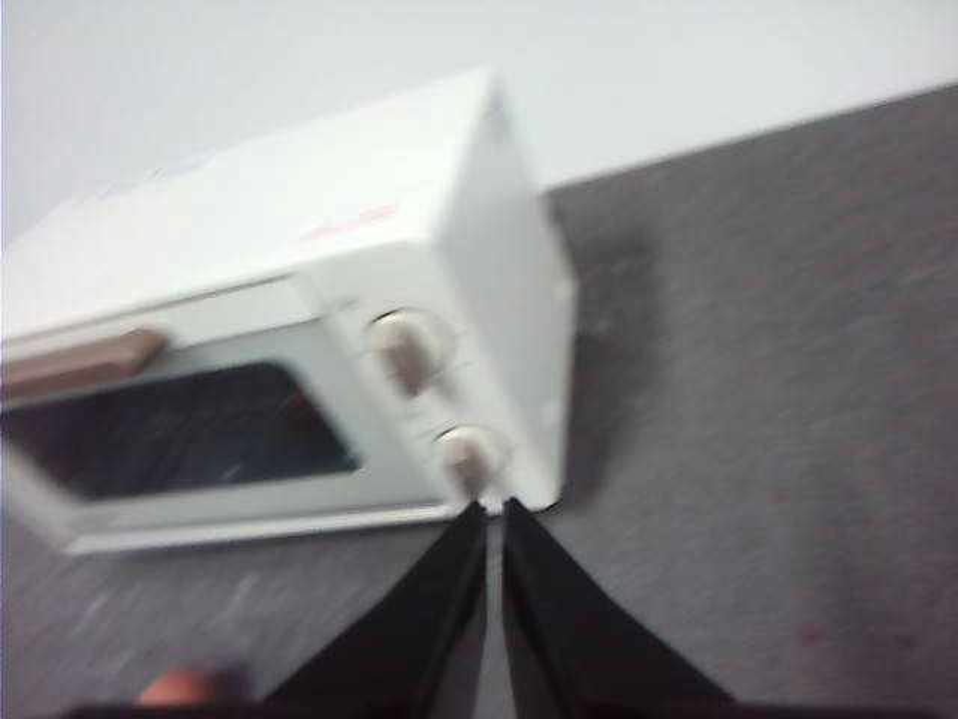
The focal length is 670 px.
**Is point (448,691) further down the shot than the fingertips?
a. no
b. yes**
b

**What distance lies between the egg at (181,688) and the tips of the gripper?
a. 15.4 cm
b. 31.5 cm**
b

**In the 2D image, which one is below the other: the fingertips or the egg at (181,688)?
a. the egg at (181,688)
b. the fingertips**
a

